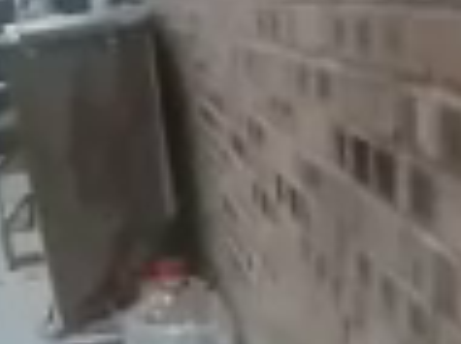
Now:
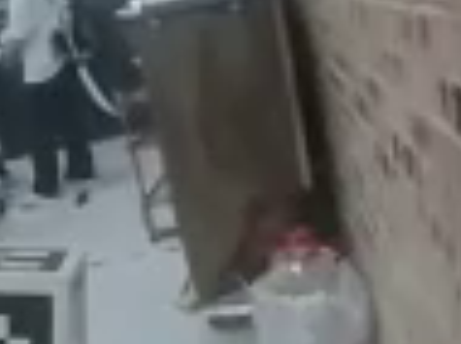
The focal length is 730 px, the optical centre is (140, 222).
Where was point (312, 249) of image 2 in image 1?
[183, 280]
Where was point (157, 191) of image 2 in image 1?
[18, 217]
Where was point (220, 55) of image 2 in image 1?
[93, 87]
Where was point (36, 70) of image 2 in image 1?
out of view
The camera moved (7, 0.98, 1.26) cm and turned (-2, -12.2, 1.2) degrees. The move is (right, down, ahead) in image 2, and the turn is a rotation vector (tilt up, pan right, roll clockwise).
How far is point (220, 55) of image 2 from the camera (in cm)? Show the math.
Same point in image 1: (93, 87)
Lens distortion: small
Without the rotation = (93, 87) rotated by (2, 12.2, -1.2) degrees = (246, 58)
Shift in x = 246 - 220 = 26 px
Pixels from centre = 246 - 140 = 106 px
Depth = (focal length × move right - pixels from centre × move ahead) / shift = (730 × 7 - 106 × 1.26) / 26 = (5110 - 133.56) / 26 = 4976.44 / 26 = 191.4 cm
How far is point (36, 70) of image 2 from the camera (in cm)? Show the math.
Same point in image 1: out of view, so can't triangulate
Depth ≈ 440.4 cm
